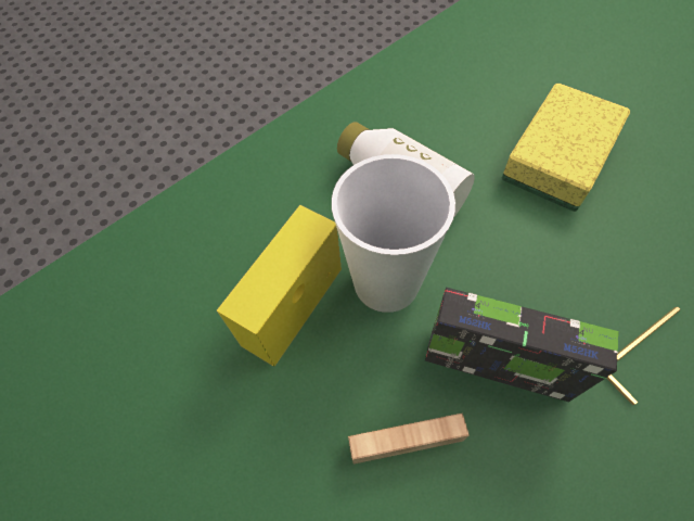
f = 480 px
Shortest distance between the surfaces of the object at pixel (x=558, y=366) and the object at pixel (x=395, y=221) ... 18 mm
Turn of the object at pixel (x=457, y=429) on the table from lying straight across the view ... 11 deg
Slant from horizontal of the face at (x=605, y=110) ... 0 deg
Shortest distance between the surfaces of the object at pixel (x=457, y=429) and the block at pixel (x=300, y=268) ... 72 mm
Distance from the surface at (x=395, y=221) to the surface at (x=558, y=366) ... 139 mm
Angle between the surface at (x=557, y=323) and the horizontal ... 0 deg
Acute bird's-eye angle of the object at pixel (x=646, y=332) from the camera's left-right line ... 34 deg
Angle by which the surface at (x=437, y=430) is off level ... 0 deg
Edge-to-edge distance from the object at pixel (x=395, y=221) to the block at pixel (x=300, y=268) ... 5 mm
